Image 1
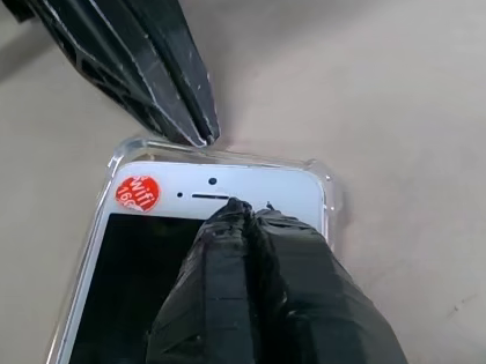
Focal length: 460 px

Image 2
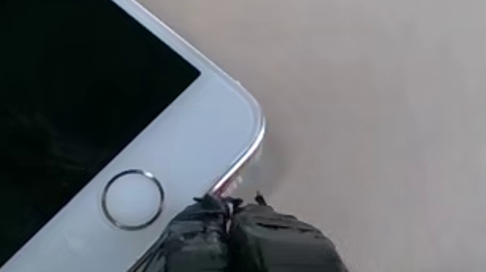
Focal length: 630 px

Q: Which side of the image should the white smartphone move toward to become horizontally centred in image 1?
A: right
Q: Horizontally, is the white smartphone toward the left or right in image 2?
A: left
